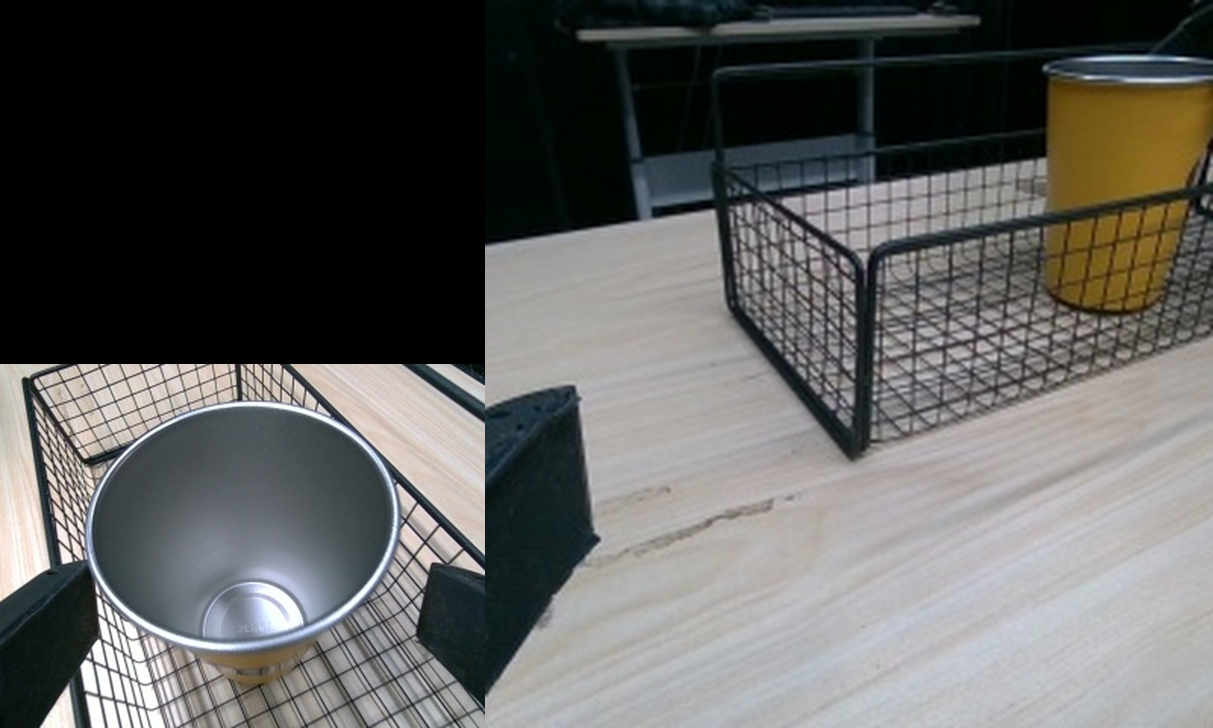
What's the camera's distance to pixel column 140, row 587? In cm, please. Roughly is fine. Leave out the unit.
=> 11
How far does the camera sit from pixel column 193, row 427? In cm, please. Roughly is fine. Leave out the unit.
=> 11
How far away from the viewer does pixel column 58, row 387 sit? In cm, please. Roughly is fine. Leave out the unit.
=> 33
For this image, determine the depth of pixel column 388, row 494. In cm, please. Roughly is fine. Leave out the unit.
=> 9
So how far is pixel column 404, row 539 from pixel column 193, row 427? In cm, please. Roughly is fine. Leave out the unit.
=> 16
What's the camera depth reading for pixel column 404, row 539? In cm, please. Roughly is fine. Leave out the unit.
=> 21
